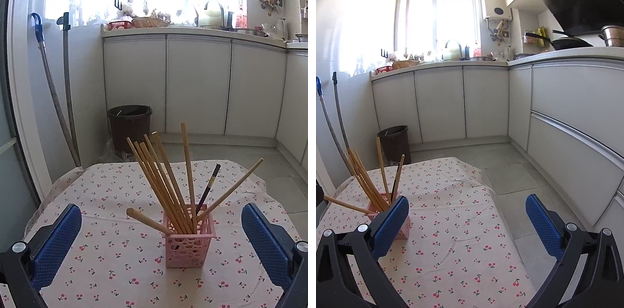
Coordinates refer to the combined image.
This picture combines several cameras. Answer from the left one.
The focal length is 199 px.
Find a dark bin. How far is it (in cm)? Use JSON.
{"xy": [131, 124], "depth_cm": 101.7}
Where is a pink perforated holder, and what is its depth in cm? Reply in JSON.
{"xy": [189, 238], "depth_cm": 26.2}
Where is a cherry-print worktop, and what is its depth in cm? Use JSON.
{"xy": [114, 291], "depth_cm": 25.9}
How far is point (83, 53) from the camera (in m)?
0.867
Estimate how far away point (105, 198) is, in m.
0.473
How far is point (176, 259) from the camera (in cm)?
29.2
